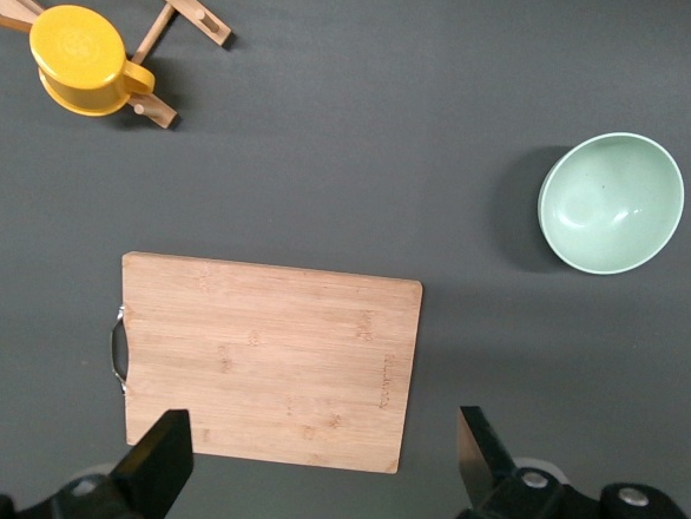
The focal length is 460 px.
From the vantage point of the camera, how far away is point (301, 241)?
0.50m

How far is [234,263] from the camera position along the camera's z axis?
1.648 ft

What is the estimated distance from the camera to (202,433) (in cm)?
54.6

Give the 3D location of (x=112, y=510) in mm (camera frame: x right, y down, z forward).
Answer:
(-48, 52, 94)

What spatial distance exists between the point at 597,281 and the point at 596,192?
9.8 centimetres

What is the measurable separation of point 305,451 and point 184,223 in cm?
30.0

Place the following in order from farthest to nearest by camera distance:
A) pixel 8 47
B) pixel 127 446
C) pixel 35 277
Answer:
pixel 127 446 > pixel 35 277 > pixel 8 47

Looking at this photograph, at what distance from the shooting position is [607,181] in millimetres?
466

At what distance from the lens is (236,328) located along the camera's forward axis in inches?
20.25

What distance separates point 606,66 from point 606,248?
18.2 cm

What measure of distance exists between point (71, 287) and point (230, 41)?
32.7cm

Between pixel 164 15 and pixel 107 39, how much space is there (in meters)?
0.09

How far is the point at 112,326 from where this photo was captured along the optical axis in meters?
0.53

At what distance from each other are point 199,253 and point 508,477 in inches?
17.89

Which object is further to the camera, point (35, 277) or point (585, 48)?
point (35, 277)

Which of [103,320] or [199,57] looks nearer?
[199,57]

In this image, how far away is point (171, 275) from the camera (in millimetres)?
505

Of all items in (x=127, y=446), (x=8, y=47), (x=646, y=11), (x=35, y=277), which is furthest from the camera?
(x=127, y=446)

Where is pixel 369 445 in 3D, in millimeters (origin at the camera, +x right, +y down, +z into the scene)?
(29, 220, 536)

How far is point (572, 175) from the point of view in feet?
1.53

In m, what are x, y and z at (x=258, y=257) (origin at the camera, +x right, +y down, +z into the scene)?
(-0.096, -0.002, 0.509)

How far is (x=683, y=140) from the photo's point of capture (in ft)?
1.51

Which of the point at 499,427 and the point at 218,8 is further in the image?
the point at 499,427
